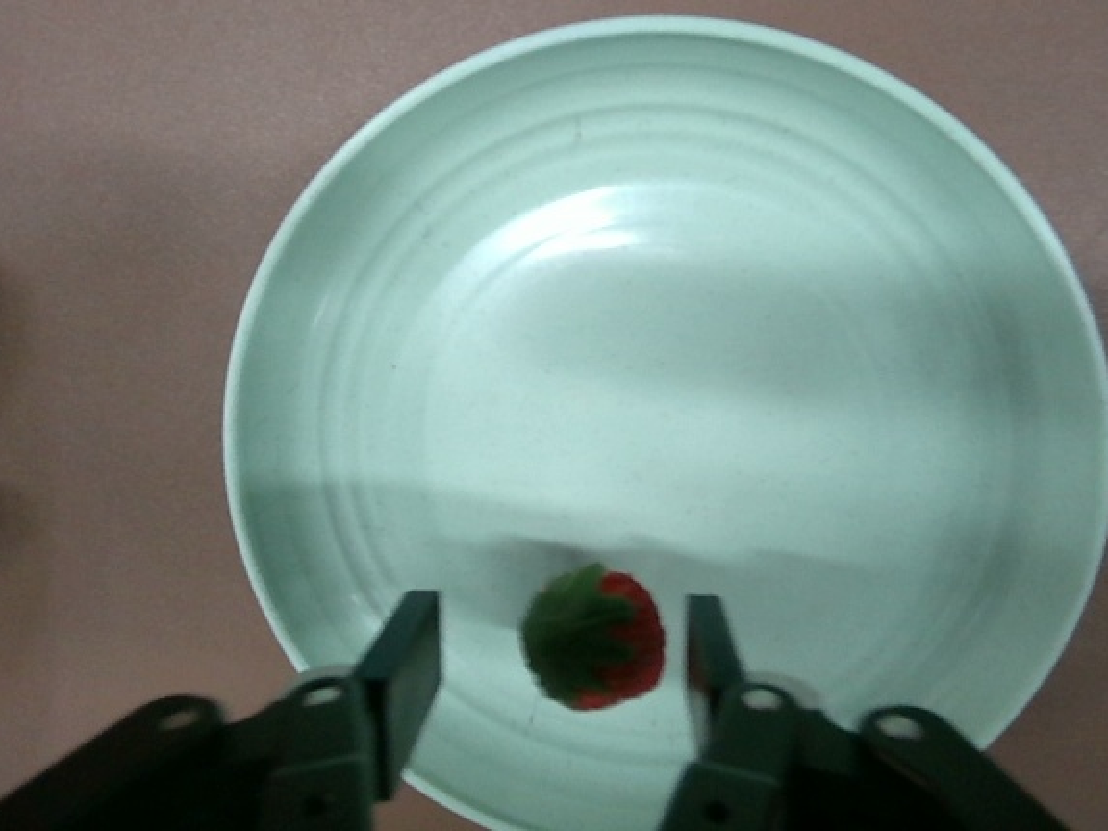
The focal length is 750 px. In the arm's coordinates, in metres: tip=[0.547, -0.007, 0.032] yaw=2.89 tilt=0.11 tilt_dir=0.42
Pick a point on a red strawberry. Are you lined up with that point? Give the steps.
Red strawberry: pixel (591, 629)
Going straight down, the gripper lands at: (567, 636)
Offset right in the picture ≈ 0.006 m
Offset up in the picture ≈ 0.001 m
Picture right, in the arm's axes = (cos(yaw), sin(yaw)) = (cos(2.89), sin(2.89)) = (-0.969, 0.249)
Picture up, in the arm's axes = (-sin(yaw), cos(yaw)) = (-0.249, -0.969)
Move = offset right * picture right + offset up * picture up = 0.006 * (-0.969, 0.249) + 0.001 * (-0.249, -0.969) = (-0.006, 0.001) m
New position = tip + move = (0.547, -0.007) + (-0.006, 0.001) = (0.541, -0.006) m
Length of the move = sqrt((-0.006)^2 + 0.001^2) = 0.006 m
Lined up (within 0.02 m)? 0.006 < 0.02, so yes
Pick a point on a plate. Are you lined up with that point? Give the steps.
Plate: pixel (672, 301)
Going straight down, the gripper lands at: (567, 636)
Offset right in the picture ≈ 0.025 m
Offset up in the picture ≈ 0.077 m
Picture right, in the arm's axes = (cos(yaw), sin(yaw)) = (cos(2.89), sin(2.89)) = (-0.969, 0.249)
Picture up, in the arm's axes = (-sin(yaw), cos(yaw)) = (-0.249, -0.969)
Move = offset right * picture right + offset up * picture up = 0.025 * (-0.969, 0.249) + 0.077 * (-0.249, -0.969) = (-0.043, -0.068) m
New position = tip + move = (0.547, -0.007) + (-0.043, -0.068) = (0.504, -0.075) m
Length of the move = sqrt((-0.043)^2 + (-0.068)^2) = 0.080 m
Lined up (within 0.02 m)? 0.080 >= 0.02, so no
